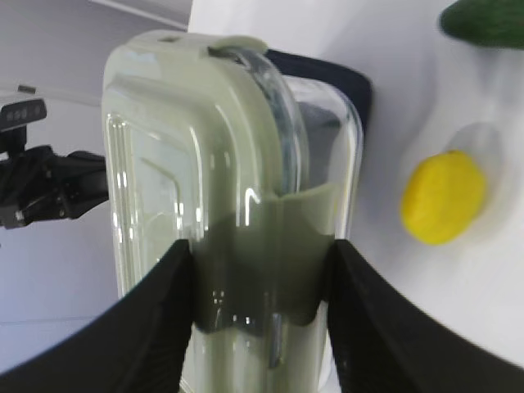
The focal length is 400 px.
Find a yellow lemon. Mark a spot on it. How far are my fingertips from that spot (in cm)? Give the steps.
Where the fingertips would meet: pixel (260, 265), depth ~ 12.1 cm
Yellow lemon: pixel (444, 192), depth ~ 27.3 cm
Forward = object depth - fingertip depth = 27.3 - 12.1 = 15.2 cm
Right of the fingertips ~ 12.3 cm
Down from the fingertips ~ -1.8 cm
Straight-line distance = sqrt(forward**2 + right**2 + down**2) = sqrt(15.2**2 + 12.3**2 + (-1.8)**2) = 19.6 cm
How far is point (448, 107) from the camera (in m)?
0.33
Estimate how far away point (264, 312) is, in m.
0.10
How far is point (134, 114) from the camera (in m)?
0.13
